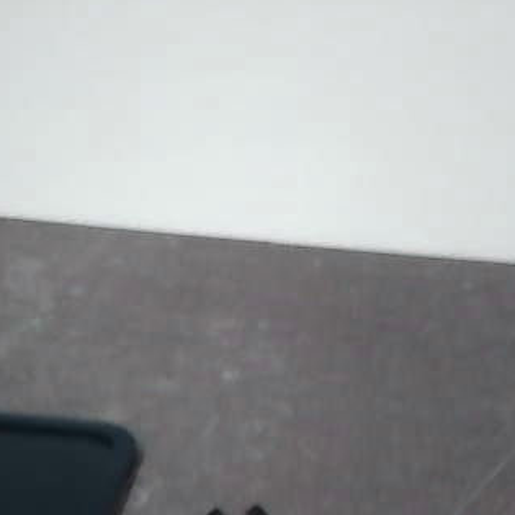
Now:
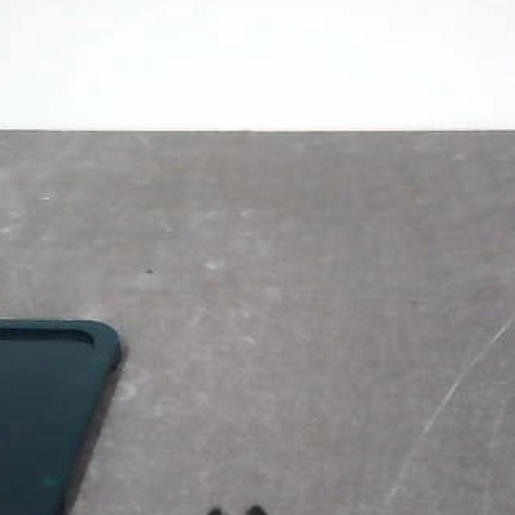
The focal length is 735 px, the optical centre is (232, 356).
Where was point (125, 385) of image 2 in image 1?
[138, 490]
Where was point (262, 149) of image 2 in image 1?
[281, 261]
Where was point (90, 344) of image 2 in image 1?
[108, 447]
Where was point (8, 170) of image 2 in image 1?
[41, 262]
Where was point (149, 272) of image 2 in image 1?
[168, 377]
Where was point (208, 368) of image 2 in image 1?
[218, 481]
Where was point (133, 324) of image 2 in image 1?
[149, 429]
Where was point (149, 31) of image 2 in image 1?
[185, 146]
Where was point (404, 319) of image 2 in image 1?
[407, 447]
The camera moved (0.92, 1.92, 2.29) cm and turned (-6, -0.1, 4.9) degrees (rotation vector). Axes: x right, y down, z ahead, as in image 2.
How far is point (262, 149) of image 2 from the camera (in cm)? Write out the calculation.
Match in image 1: (281, 261)
Lens distortion: small
Without the rotation = (281, 261) rotated by (6, 0.1, -4.9) degrees = (271, 177)
Parallax in y = 177 − 149 = 28 px
Pixels from centre = 177 − 356 = -179 px
Depth = (focal length × move down − pixels from centre × move ahead) ÷ parallax = (735 × 1.92 − (-179) × 2.29) ÷ 28 = (1411.2 − (-409.91)) ÷ 28 = 1821.11 ÷ 28 = 65.0 cm
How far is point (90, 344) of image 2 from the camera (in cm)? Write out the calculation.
Match in image 1: (108, 447)
Lens distortion: small
Without the rotation = (108, 447) rotated by (6, 0.1, -4.9) degrees = (115, 380)
Parallax in y = 380 − 344 = 36 px
Pixels from centre = 380 − 356 = 24 px
Depth = (focal length × move down − pixels from centre × move ahead) ÷ parallax = (735 × 1.92 − 24 × 2.29) ÷ 36 = (1411.2 − 54.96) ÷ 36 = 1356.24 ÷ 36 = 37.7 cm
